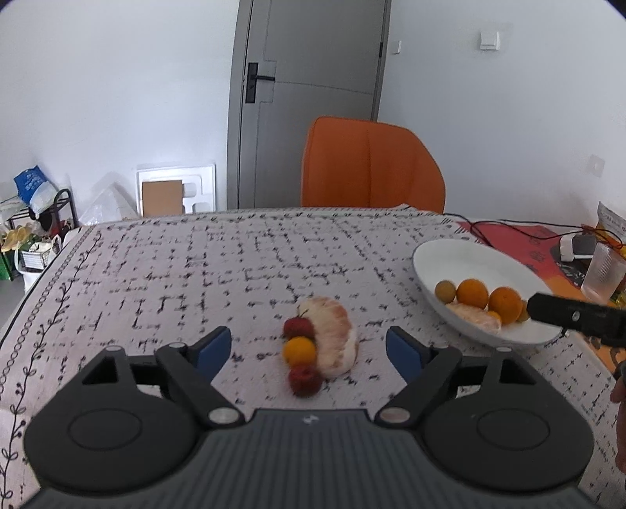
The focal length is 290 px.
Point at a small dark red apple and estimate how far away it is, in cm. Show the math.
Position in the image: (305, 379)
Edge pixels: (289, 385), (321, 375)
Span in pixels = sqrt((321 - 289)^2 + (385 - 375)^2) = 34 px
True span ≈ 2.4 cm
Depth = focal length * true span / span in pixels = 290 * 2.4 / 34 = 20.5 cm
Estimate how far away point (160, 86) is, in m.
1.211
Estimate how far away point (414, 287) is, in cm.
33.6
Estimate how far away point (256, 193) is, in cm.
169.1
